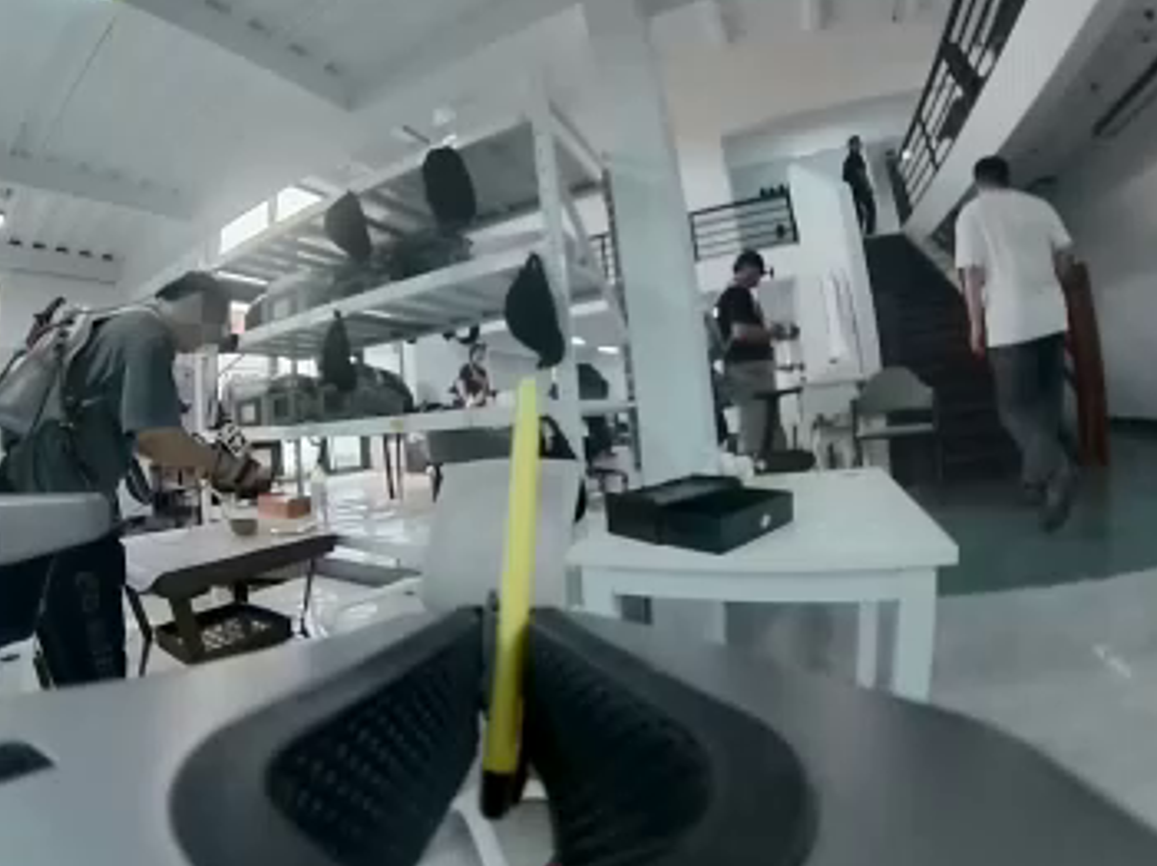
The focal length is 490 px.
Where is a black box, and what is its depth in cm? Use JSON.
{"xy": [712, 527], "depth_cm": 72.1}
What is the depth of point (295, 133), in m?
2.771
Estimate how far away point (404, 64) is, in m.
2.318
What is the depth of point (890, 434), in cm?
254.8
